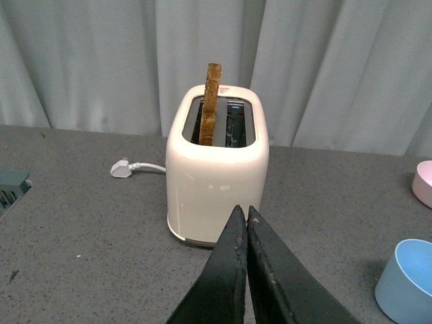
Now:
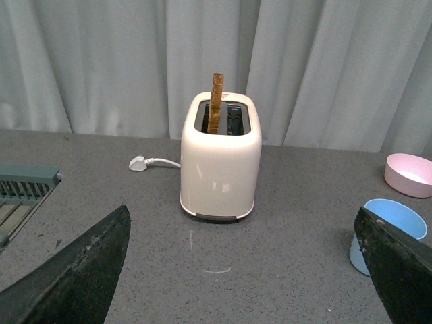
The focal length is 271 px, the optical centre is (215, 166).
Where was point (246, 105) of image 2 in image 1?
[250, 103]
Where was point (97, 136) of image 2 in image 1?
[78, 133]
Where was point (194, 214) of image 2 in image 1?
[184, 239]
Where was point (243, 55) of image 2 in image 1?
[248, 40]
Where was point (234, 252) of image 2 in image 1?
hidden
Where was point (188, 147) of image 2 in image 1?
[175, 160]
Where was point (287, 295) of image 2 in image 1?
out of view
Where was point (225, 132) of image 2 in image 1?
[223, 140]
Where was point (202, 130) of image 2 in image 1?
[192, 138]
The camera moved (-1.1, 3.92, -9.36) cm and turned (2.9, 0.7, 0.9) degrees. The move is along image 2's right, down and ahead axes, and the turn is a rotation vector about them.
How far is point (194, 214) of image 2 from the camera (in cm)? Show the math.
Match in image 1: (184, 239)
Lens distortion: small
Without the rotation = (184, 239) rotated by (-2.9, -0.7, -0.9) degrees = (181, 255)
Shift in y = 255 − 214 = 41 px
Pixels from centre = 255 − 166 = 89 px
Depth = (focal length × move down − pixels from centre × move ahead) ÷ shift = (271 × 3.92 − 89 × (-9.36)) ÷ 41 = (1062.32 − (-833.04)) ÷ 41 = 1895.36 ÷ 41 = 46.2 cm
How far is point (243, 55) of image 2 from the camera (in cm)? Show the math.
Match in image 1: (248, 40)
Lens distortion: small
Without the rotation = (248, 40) rotated by (-2.9, -0.7, -0.9) degrees = (242, 56)
Shift in x = 242 − 243 = -1 px, too small to triangulate
Depth by eye ≈ 62.0 cm
